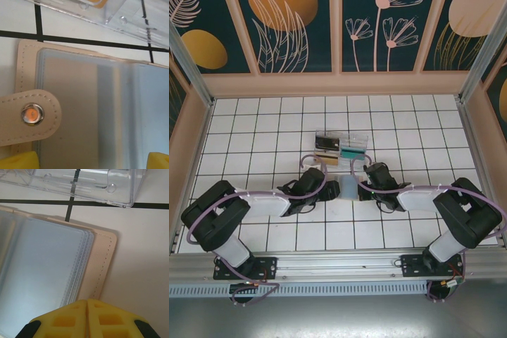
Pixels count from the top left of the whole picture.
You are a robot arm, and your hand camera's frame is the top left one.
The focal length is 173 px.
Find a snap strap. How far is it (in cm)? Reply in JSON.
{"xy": [21, 118], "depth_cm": 7.7}
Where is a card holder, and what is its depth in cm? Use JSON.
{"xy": [81, 135], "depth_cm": 11.1}
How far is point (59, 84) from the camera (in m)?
0.112
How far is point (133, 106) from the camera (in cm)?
13.3
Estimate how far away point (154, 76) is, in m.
0.147
